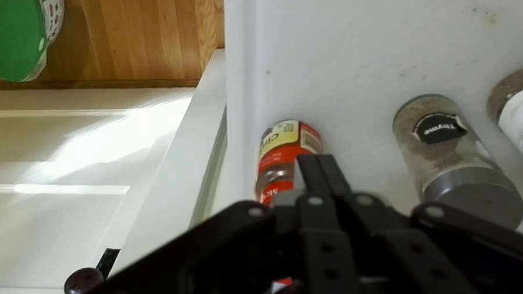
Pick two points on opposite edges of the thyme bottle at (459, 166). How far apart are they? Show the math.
Actual size ≈ 4.3 cm
Edge pixels: (418, 196), (485, 148)
Apparent size = √((485 - 418)² + (196 - 148)²) = 82 px
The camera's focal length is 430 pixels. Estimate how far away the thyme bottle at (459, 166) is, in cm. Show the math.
Depth = focal length × actual size / apparent size = 430 × 4.3 / 82 = 22.5 cm
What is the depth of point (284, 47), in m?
0.274
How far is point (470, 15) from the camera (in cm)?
24.9
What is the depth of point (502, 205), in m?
0.200
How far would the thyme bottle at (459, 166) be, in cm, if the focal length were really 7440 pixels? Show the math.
Depth = focal length × actual size / apparent size = 7440 × 4.3 / 82 = 390.1 cm
